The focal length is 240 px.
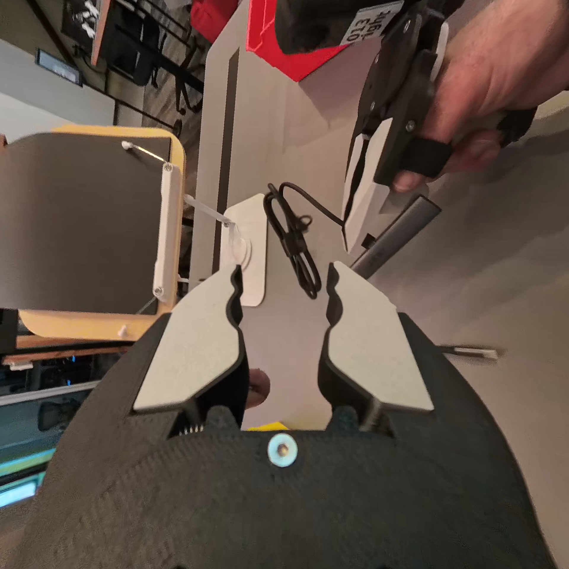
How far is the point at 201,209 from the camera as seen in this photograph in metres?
0.462

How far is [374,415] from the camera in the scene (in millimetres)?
62

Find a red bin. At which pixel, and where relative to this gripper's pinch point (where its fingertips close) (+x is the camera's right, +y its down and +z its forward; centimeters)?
[297,65], offset (2.2, -34.6, 24.6)

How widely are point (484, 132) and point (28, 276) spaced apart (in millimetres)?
593

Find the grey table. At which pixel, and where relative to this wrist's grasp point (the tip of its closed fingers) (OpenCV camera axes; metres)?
(462,292), offset (0.177, 0.019, 0.095)

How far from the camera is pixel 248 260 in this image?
486 millimetres

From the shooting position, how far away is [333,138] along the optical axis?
36.4cm

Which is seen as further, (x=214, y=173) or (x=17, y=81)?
(x=17, y=81)

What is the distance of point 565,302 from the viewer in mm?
190

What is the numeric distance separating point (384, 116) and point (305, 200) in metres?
0.229

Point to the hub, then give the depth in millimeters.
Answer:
(398, 233), 198 millimeters

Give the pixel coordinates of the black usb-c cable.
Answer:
[292,240]

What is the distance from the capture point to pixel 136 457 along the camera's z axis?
51 millimetres

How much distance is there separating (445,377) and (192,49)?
358.5cm

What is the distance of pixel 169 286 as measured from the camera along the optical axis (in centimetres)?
36.5

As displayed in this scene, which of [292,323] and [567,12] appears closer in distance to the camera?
[567,12]

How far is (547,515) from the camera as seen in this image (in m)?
0.189

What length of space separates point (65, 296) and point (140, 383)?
0.420 m

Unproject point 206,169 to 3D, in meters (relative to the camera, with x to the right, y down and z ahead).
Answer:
(-0.219, -0.324, 0.672)

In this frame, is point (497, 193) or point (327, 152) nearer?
point (497, 193)

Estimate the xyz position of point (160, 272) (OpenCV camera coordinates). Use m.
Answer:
(-0.181, -0.017, 0.350)
